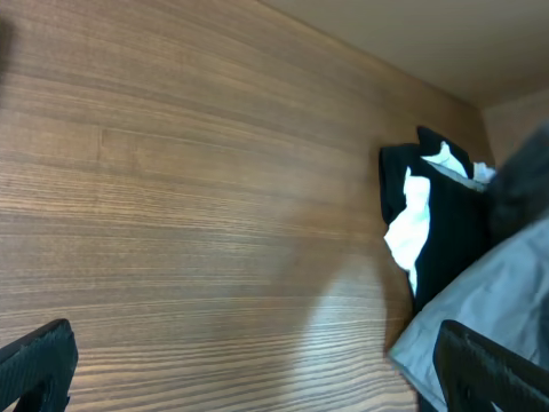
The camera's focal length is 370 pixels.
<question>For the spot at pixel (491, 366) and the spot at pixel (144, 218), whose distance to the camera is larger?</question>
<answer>spot at pixel (144, 218)</answer>
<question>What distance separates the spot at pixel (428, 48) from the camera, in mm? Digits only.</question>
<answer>741</answer>
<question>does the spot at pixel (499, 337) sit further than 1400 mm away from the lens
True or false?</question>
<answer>false</answer>
